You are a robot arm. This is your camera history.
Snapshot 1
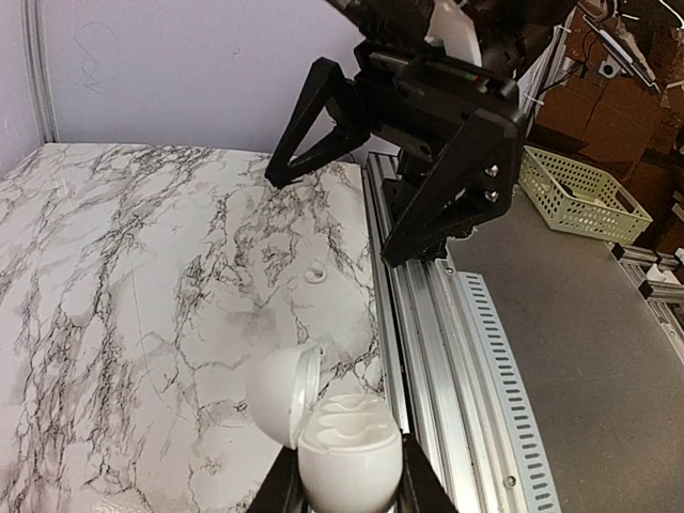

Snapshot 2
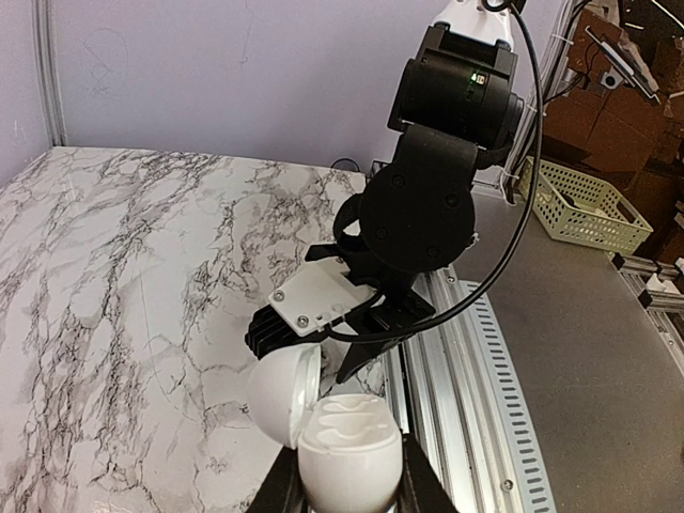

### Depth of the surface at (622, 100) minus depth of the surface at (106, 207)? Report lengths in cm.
116

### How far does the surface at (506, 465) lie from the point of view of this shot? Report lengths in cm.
28

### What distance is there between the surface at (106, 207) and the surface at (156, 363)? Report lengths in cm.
31

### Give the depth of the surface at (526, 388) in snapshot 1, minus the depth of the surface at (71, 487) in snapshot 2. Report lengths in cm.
15

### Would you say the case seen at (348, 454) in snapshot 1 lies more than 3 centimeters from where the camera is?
Yes.

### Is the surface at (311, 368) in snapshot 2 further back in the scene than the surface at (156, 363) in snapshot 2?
No.

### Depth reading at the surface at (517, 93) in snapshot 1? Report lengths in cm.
14

